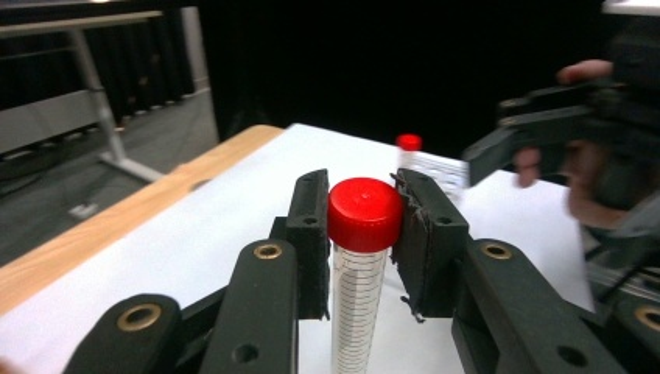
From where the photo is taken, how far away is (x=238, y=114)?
1.59 m

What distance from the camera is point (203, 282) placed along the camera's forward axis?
0.35 m

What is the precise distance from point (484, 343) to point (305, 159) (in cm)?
52.0

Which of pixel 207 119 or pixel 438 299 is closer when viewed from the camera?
pixel 438 299

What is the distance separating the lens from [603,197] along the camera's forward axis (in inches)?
8.78

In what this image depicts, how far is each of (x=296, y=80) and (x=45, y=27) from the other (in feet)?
2.49

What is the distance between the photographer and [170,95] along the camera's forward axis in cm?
241.3

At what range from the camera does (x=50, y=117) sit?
4.714 ft

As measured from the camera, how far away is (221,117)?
158.6cm

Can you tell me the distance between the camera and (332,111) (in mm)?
1283

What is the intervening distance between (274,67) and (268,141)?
31.57 inches

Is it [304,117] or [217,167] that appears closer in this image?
[217,167]

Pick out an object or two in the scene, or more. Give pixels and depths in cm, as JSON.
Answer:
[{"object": "red-capped test tube", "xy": [358, 257], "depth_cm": 9.4}]

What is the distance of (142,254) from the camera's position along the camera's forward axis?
38.2 cm

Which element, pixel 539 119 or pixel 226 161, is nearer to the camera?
pixel 539 119

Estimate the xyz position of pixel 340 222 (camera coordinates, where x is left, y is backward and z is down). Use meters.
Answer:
(-0.003, -0.090, 0.009)

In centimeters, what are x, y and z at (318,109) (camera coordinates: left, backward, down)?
(4.6, -132.2, -30.3)

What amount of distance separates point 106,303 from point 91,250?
119mm
